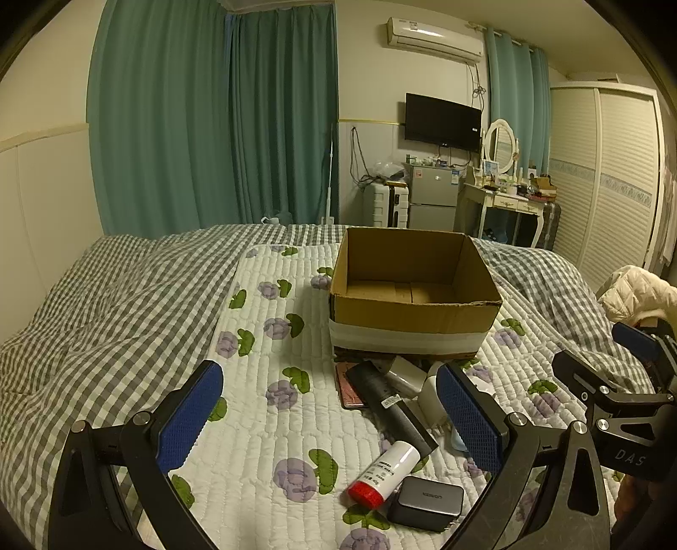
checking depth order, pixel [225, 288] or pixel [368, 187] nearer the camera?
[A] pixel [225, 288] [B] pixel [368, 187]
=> A
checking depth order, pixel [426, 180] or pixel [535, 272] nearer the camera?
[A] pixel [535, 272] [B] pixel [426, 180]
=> A
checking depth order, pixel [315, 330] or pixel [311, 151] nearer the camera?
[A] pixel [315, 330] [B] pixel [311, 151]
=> A
